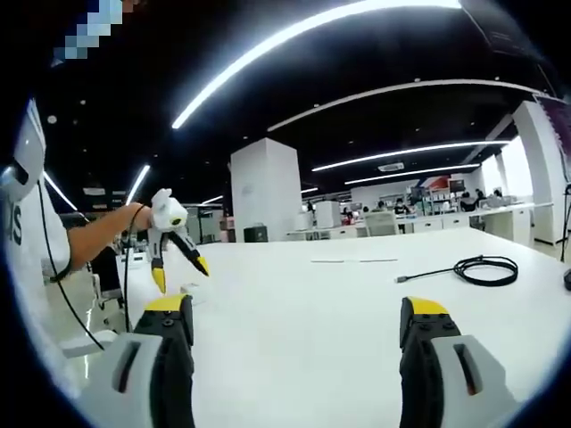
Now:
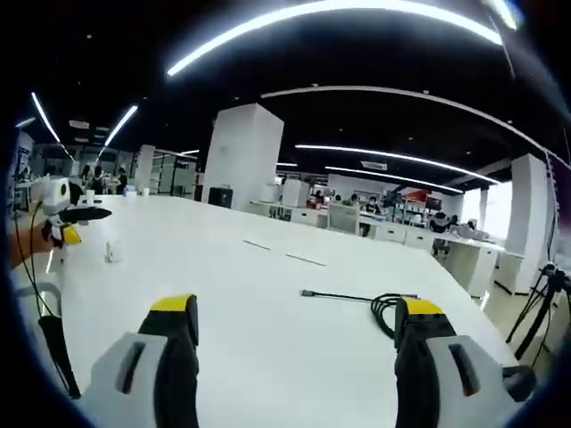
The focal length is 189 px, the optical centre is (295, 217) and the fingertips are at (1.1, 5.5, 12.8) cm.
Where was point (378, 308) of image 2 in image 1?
[461, 271]
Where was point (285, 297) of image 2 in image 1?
[386, 288]
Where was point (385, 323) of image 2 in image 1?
[473, 277]
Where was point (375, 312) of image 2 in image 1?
[461, 275]
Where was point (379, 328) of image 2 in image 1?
[470, 283]
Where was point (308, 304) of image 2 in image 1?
[407, 286]
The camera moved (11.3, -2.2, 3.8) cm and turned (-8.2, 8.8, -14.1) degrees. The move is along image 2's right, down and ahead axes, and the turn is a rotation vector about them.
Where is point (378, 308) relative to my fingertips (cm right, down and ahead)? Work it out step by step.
Same point in image 1: (461, 271)
Lens distortion: too large to triangulate
Depth by eye ≈ 29.2 cm
Right of the camera ≈ 15.2 cm
Down from the camera ≈ 16.5 cm
From the fingertips = (right, down, depth) - fingertips = (15.2, 16.5, 29.2) - (1.1, 5.5, 12.8) = (14.1, 11.0, 16.4) cm
Would closing now pinch that exact spot? no
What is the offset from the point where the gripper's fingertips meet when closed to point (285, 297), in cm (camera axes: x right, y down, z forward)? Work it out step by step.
Same point in image 1: (386, 288)
Lens distortion: too large to triangulate
Depth by eye ≈ 32.0 cm
Right of the camera ≈ -1.9 cm
Down from the camera ≈ 14.5 cm
From the fingertips = (right, down, depth) - fingertips = (-1.9, 14.5, 32.0) - (1.1, 5.5, 12.8) = (-3.0, 9.0, 19.2) cm
Would closing now pinch that exact spot? no
